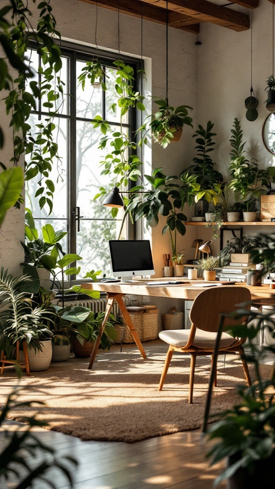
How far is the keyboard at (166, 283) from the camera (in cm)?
541.8
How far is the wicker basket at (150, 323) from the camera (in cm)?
707.4
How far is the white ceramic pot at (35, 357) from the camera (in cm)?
538.3
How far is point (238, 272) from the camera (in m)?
6.594
